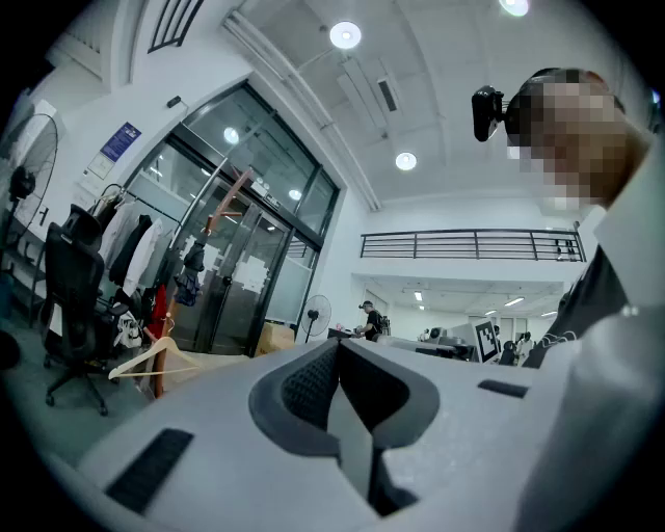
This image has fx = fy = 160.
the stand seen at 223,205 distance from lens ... 0.57 metres
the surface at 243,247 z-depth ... 2.14 metres
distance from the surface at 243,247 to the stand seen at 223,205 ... 1.81 metres
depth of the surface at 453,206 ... 3.63 metres
